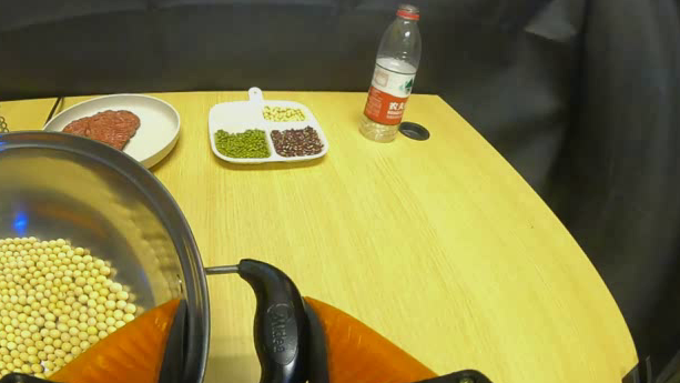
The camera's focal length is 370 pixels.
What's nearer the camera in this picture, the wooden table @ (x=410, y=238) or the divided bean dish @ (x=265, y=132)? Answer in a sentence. Between the wooden table @ (x=410, y=238) and the divided bean dish @ (x=265, y=132), the one that comes first in depth is the wooden table.
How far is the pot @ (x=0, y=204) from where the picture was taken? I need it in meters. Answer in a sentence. Relative to the camera, the pot @ (x=0, y=204) sits at a depth of 0.165 m.
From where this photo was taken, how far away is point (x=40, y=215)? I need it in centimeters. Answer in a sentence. The camera sees point (x=40, y=215) at a depth of 18.0 cm.
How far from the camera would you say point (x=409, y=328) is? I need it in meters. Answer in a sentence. In this image, the depth of point (x=409, y=328) is roughly 0.310 m.
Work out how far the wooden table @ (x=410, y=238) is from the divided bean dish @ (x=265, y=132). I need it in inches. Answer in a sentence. Measured point to point, the wooden table @ (x=410, y=238) and the divided bean dish @ (x=265, y=132) are 10.2 in apart.
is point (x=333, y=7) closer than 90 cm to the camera yes
